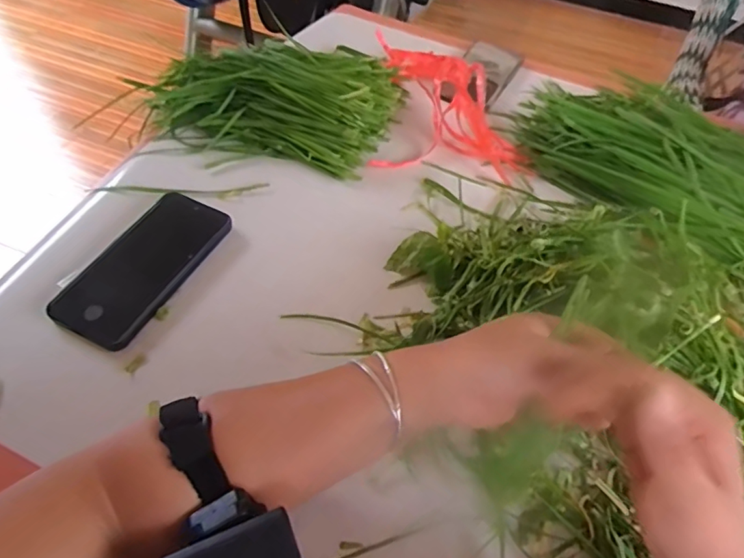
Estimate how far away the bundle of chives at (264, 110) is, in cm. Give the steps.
Edges: (122, 79), (388, 133)
True size across the view ≈ 31.0 cm
Apparent size = √((388 − 122)² + (133 − 79)²) = 271 px
Focal length ≈ 510 px
Distance = focal length × true size / apparent size = 510 × 31.0 / 271 = 58.3 cm
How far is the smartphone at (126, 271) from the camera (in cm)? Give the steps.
Edges: (76, 334), (206, 205)
True size across the view ≈ 16.5 cm
Apparent size = √((206 − 76)² + (334 − 205)²) = 183 px
Distance = focal length × true size / apparent size = 510 × 16.5 / 183 = 46.0 cm
